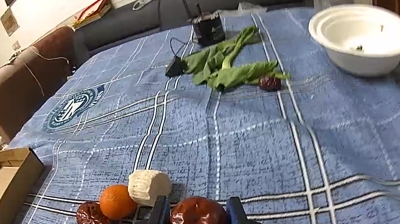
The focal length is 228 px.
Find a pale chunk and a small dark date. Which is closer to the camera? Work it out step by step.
Pale chunk: pixel (148, 187), depth ≈ 16.5 cm
Small dark date: pixel (269, 82), depth ≈ 24.4 cm
Compare the depths: 16.5 < 24.4
Answer: pale chunk
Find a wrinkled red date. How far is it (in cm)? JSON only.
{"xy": [95, 223], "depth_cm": 16.4}
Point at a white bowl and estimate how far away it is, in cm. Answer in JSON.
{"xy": [362, 44], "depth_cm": 23.8}
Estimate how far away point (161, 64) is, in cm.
41.0
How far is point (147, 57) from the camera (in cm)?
47.4
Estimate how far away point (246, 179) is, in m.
0.176
